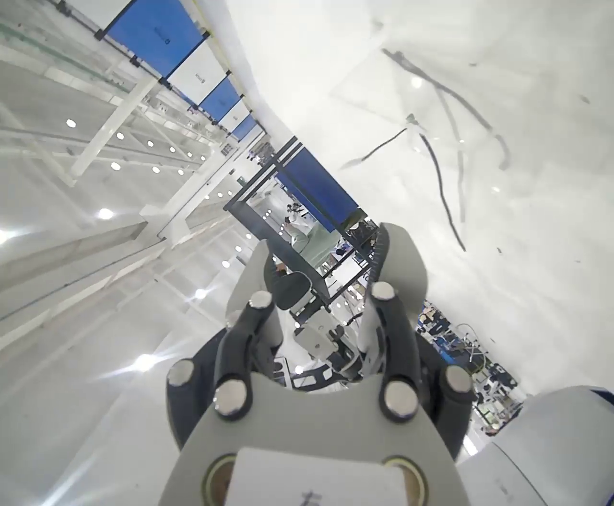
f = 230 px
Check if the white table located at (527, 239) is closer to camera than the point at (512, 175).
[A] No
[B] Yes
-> A
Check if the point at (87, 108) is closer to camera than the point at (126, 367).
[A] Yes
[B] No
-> B
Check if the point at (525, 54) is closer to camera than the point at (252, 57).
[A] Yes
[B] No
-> A
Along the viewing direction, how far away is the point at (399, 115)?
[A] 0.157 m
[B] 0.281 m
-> A
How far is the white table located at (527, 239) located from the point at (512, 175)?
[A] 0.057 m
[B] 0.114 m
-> A
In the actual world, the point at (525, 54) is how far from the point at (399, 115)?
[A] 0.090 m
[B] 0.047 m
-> A
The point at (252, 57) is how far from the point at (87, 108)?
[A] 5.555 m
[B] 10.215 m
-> A
